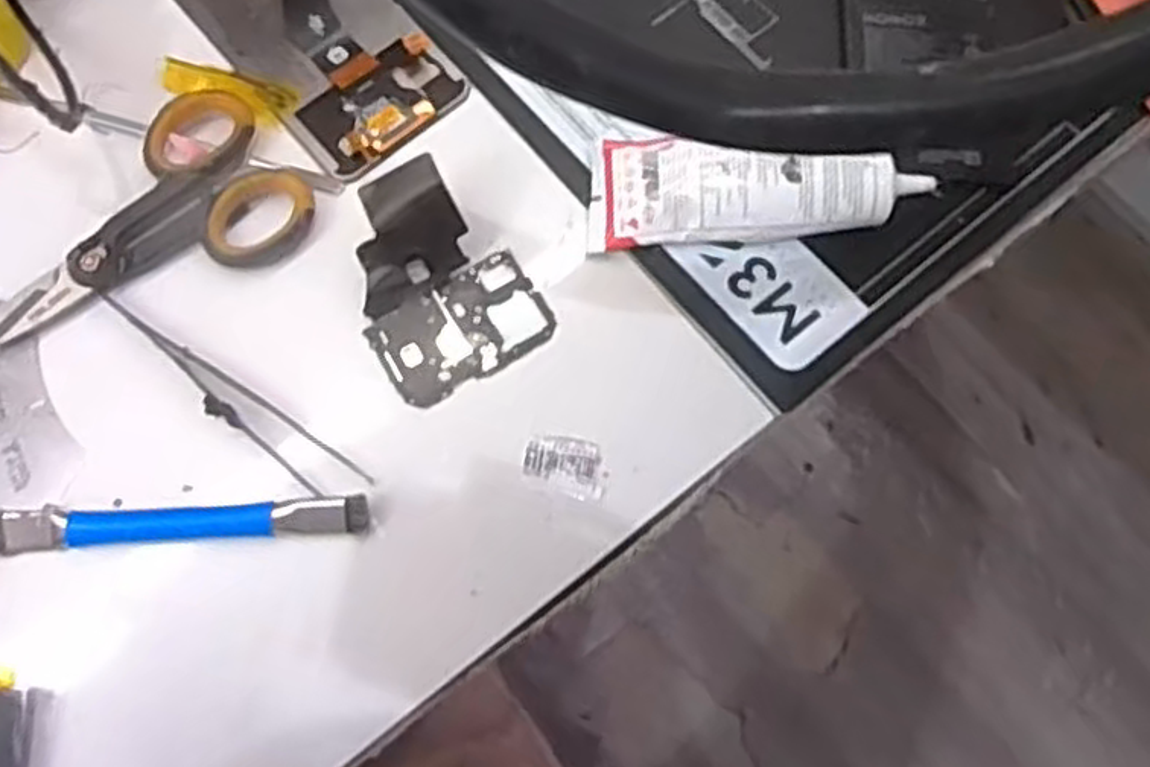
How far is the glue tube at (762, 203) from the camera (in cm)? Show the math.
Edge pixels: (591, 198), (938, 183)
True span ≈ 13.4 cm
Span in pixels = sqrt((938 - 591)^2 + (198 - 183)^2) = 347 px
Focal length ≈ 1020 px
Distance from the camera = focal length * true span / span in pixels = 1020 * 13.4 / 347 = 39.4 cm
